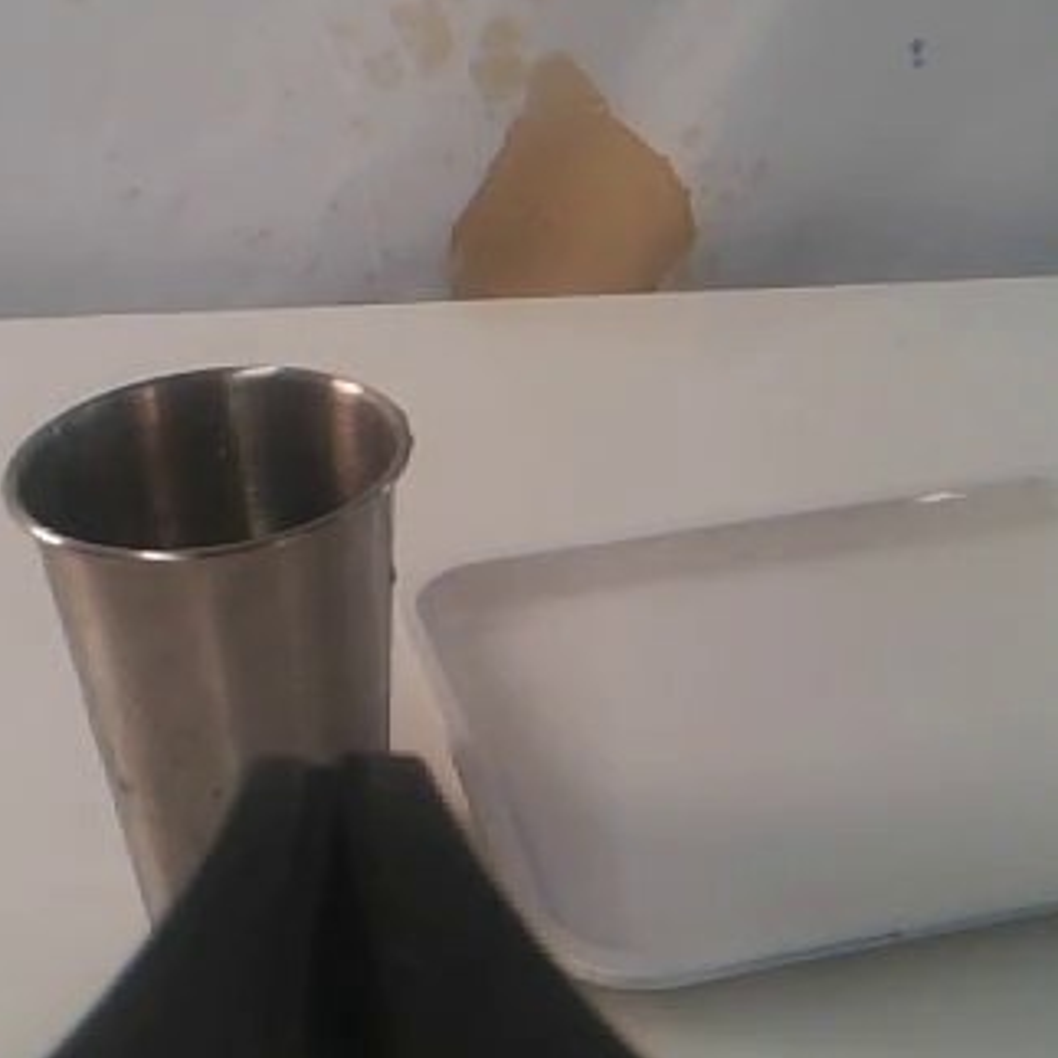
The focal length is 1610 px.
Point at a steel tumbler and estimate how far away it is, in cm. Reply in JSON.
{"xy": [211, 574], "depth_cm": 30.1}
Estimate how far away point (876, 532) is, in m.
0.50
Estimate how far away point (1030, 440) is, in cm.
55.9
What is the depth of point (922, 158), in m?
0.70
